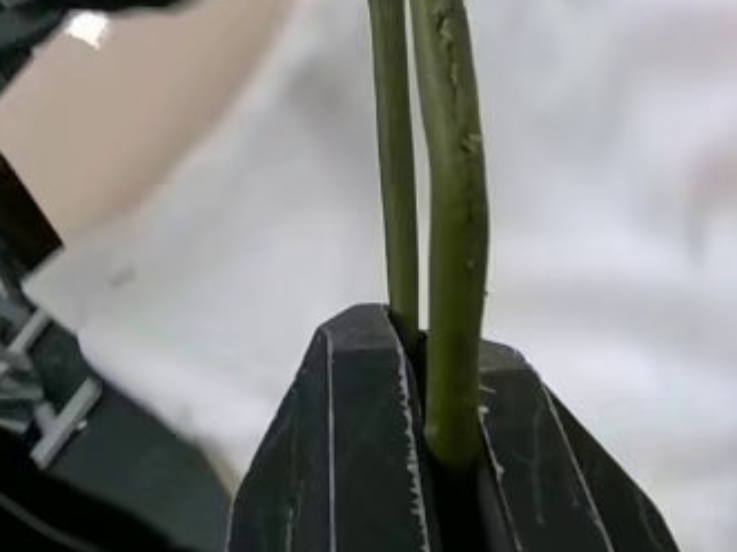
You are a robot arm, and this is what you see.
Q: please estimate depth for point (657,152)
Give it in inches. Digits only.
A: 9.9
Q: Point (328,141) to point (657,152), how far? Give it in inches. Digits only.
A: 5.9
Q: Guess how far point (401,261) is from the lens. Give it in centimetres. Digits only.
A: 9.4
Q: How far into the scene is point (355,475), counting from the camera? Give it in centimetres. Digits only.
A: 6.4
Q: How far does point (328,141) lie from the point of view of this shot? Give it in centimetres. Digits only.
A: 36.2
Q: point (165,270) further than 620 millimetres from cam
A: No.
